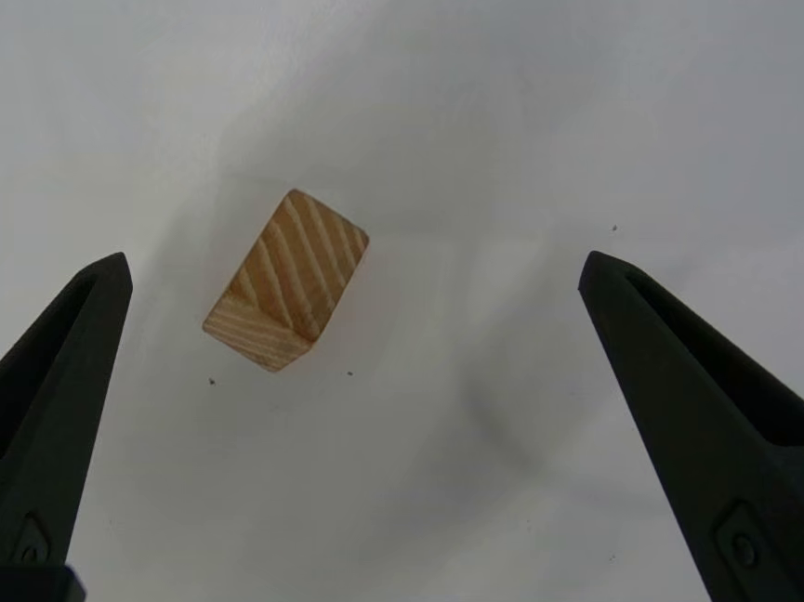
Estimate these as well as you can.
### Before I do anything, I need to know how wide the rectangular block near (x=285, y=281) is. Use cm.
Approximately 2.5 centimetres.

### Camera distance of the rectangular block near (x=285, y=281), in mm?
The rectangular block near (x=285, y=281) sits about 145 millimetres away.

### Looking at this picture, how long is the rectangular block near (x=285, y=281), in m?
About 0.047 metres, I think.

